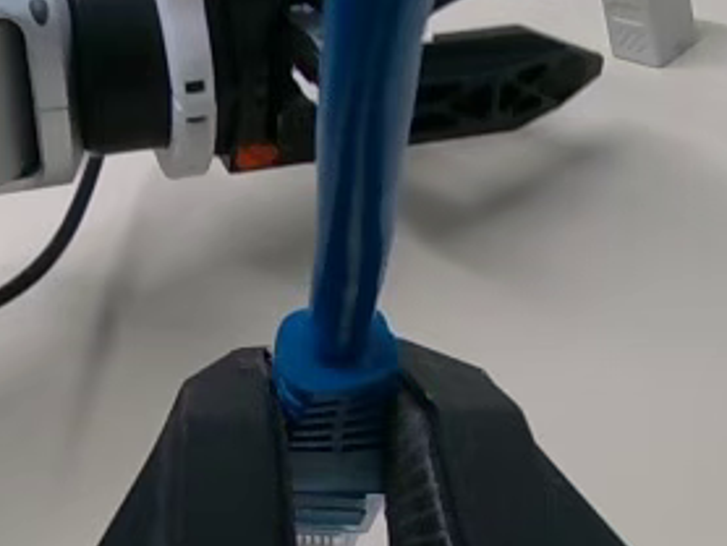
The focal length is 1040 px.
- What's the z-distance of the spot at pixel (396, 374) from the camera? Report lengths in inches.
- 3.5 inches
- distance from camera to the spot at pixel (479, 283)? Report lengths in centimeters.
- 27.8 centimeters
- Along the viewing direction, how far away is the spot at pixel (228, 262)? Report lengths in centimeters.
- 31.9 centimeters
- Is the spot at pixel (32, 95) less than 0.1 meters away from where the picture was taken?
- no
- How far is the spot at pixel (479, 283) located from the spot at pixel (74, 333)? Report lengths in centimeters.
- 12.9 centimeters
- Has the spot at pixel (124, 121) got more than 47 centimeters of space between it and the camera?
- no
